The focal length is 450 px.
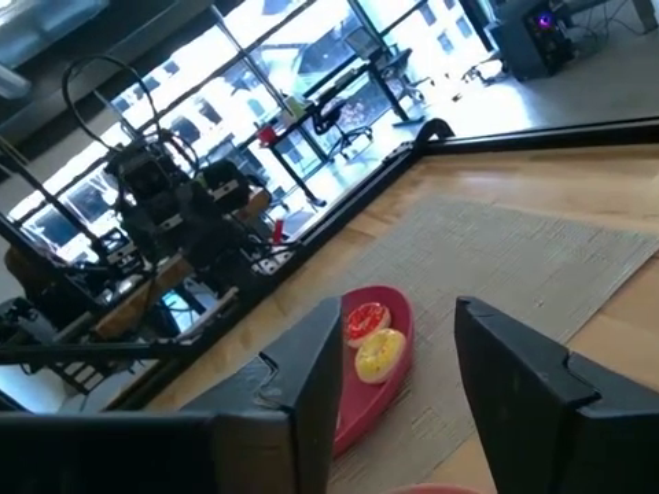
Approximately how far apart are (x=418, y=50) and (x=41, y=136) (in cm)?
350.2

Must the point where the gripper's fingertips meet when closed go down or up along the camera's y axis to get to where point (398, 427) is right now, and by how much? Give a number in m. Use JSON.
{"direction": "down", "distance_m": 0.112}

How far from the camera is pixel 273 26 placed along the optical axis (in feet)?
13.82

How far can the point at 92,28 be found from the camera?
153.98 inches

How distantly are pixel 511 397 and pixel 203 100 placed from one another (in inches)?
178.11

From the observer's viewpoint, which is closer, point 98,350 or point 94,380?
point 98,350

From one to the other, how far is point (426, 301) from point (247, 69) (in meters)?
4.27

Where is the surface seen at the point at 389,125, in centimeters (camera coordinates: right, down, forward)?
(61.5, -123.9, 451.9)

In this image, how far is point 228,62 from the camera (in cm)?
418.6

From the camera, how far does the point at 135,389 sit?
74.1 centimetres

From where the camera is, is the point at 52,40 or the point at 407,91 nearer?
the point at 52,40

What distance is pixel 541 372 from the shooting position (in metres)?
0.07

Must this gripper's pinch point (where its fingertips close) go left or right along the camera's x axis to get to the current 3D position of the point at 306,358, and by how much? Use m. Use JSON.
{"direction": "left", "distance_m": 0.023}

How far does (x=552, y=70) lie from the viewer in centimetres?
357.5

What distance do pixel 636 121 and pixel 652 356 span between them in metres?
0.27

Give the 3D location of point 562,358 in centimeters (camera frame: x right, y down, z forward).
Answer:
(3.8, 1.8, 7.0)

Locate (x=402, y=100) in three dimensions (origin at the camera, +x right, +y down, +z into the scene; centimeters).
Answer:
(75.1, -148.4, 447.9)

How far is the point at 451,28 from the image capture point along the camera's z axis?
442.7 cm

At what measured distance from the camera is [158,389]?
702 mm

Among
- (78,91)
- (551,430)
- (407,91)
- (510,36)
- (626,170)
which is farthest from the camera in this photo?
(407,91)

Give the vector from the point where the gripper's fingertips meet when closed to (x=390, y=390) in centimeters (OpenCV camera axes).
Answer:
(2.7, 8.8, 22.1)

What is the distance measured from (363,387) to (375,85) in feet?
14.51

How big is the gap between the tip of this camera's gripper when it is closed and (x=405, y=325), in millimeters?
283

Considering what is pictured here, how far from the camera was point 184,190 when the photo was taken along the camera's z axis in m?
0.55

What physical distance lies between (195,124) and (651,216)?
4346 millimetres

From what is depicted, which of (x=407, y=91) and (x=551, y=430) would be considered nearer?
(x=551, y=430)

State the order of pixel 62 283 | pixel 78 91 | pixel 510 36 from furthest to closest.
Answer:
pixel 78 91, pixel 510 36, pixel 62 283
